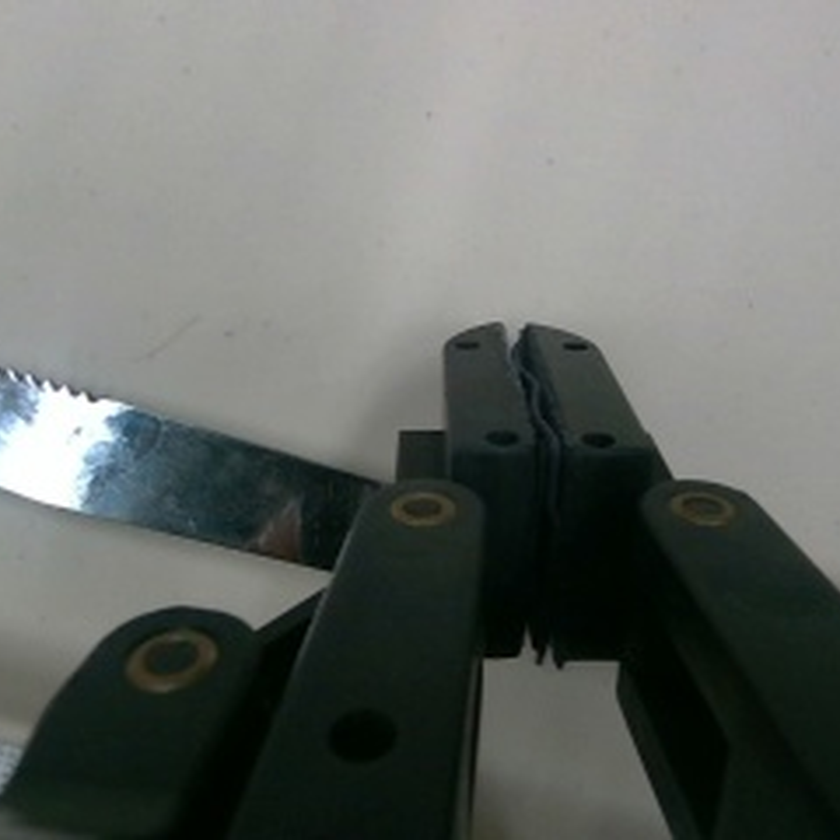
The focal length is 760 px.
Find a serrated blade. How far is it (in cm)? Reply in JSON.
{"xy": [47, 442], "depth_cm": 10.4}
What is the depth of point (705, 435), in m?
0.115
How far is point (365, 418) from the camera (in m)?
0.109
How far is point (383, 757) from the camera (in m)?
0.048
